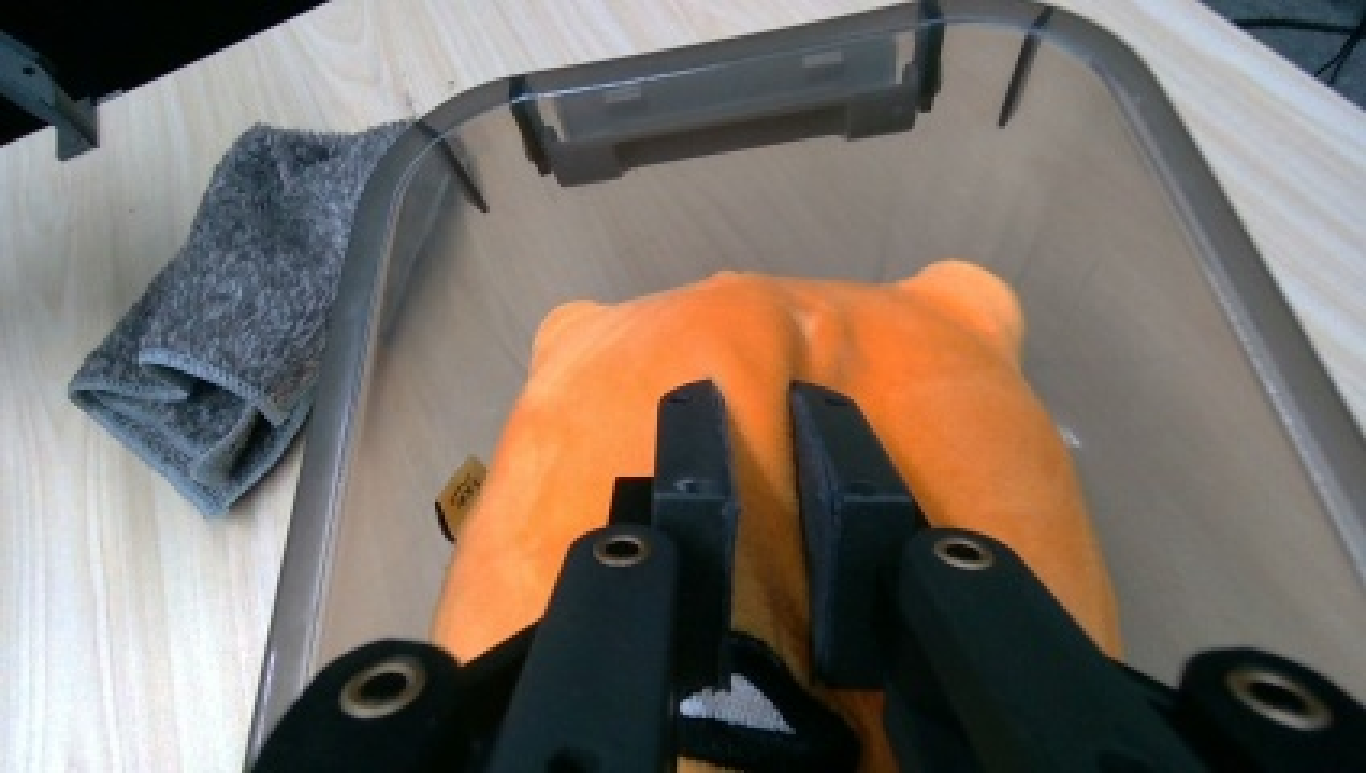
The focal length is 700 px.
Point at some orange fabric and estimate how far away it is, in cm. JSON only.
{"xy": [906, 346], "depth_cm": 10.9}
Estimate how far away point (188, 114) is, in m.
0.389
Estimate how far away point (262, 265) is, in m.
0.258
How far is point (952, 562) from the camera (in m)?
0.066
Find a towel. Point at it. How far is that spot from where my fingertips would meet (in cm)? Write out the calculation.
Where the fingertips would meet: pixel (738, 427), depth ≈ 11.2 cm
Towel: pixel (223, 310), depth ≈ 24.3 cm
Ahead = object depth - fingertip depth = 24.3 - 11.2 = 13.1 cm
Right of the fingertips ≈ -16.9 cm
Down from the fingertips ≈ -3.3 cm
Distance = √(ahead² + right² + down²) = √(13.1² + (-16.9)² + (-3.3)²) = 21.6 cm
